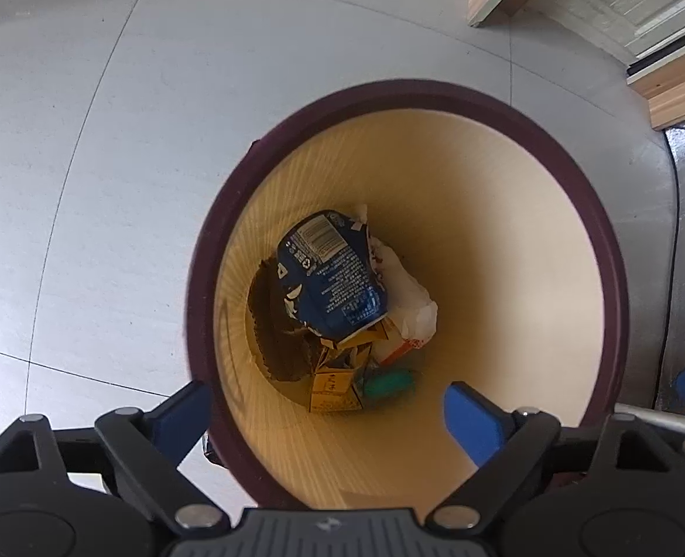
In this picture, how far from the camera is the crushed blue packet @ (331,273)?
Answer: 13.8 inches
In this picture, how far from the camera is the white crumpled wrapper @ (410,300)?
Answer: 14.6 inches
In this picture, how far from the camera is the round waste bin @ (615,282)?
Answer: 9.0 inches
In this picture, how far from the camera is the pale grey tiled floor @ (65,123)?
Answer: 24.0 inches
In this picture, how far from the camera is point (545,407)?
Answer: 10.2 inches
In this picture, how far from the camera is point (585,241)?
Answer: 9.4 inches
